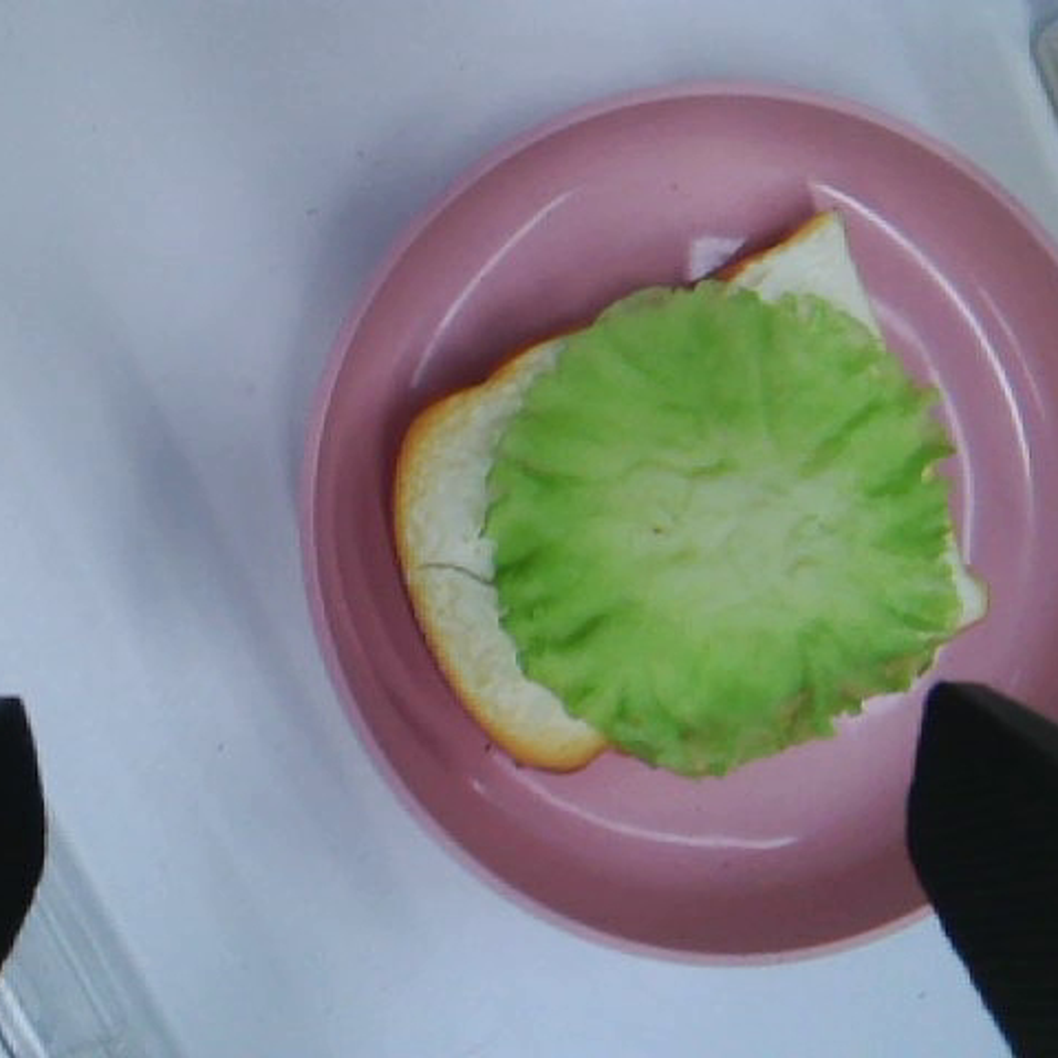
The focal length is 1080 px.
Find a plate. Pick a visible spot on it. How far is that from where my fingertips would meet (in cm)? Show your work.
Where the fingertips would meet: pixel (475, 766), depth: about 12.1 cm
Plate: pixel (772, 860), depth: about 27.8 cm
Forward = object depth - fingertip depth = 27.8 - 12.1 = 15.7 cm
Right of the fingertips: about 7.6 cm
Down from the fingertips: about 6.5 cm
Distance = sqrt(forward^2 + right^2 + down^2) = sqrt(15.7^2 + 7.6^2 + 6.5^2) = 18.6 cm
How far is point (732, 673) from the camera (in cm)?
25.9
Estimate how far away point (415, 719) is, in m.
0.263
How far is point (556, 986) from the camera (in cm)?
28.5
